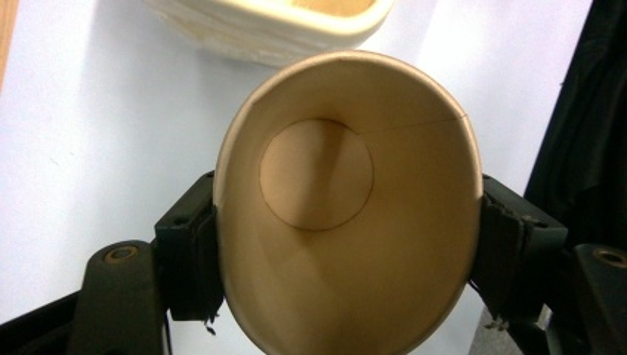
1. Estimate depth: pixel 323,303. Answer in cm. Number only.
10.0
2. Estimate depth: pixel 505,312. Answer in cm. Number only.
7.2
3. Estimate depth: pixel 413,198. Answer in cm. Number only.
10.5
